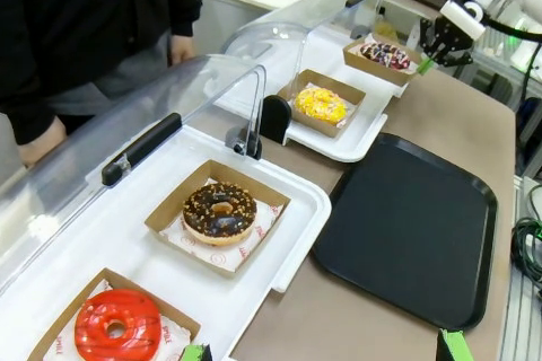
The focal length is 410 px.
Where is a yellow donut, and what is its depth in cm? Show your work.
Position in the image: (318, 103)
Edges: (297, 96), (344, 111)
Span in pixels = √((344 - 297)² + (111 - 96)²) = 49 px
Actual span ≈ 8.8 cm
Distance from the camera = focal length × actual span / span in pixels = 410 × 8.8 / 49 = 73.6 cm
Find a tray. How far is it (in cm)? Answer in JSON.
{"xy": [407, 235], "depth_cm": 58.9}
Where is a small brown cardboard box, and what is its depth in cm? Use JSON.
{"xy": [346, 91], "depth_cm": 77.5}
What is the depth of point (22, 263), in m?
0.23
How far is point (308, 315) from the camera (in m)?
0.47
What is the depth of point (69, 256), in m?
0.44
